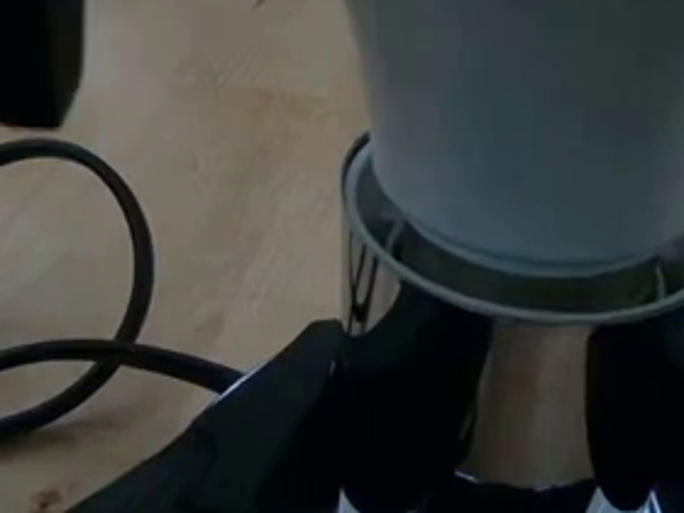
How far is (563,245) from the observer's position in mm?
75

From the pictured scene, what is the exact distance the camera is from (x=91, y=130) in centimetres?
23.3

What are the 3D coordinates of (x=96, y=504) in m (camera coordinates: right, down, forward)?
(-0.019, 0.019, 0.064)

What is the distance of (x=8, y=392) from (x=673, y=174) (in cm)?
13.4

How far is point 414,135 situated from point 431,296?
0.017m

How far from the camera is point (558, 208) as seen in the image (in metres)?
0.071

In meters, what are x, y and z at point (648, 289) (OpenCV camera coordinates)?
(0.031, 0.003, 0.078)

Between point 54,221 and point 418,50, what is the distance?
156 mm

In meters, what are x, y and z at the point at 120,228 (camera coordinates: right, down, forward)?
(-0.053, -0.007, 0.199)

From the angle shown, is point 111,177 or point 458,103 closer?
point 458,103

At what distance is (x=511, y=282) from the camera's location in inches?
3.09

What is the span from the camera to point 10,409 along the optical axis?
0.156 metres

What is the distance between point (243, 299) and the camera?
18.0 cm

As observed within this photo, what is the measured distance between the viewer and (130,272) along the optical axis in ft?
0.610

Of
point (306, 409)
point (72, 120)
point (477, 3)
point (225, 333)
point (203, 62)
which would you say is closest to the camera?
point (477, 3)

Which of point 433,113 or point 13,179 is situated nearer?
point 433,113

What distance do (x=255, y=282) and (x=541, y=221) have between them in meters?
0.119

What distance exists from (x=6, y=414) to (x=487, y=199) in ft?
0.384

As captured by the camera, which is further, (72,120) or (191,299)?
(72,120)

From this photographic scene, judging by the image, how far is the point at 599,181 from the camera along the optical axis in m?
0.068

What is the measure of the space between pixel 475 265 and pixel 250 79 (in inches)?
7.78

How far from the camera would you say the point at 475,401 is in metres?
0.086

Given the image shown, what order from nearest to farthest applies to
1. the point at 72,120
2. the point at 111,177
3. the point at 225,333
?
the point at 225,333
the point at 111,177
the point at 72,120
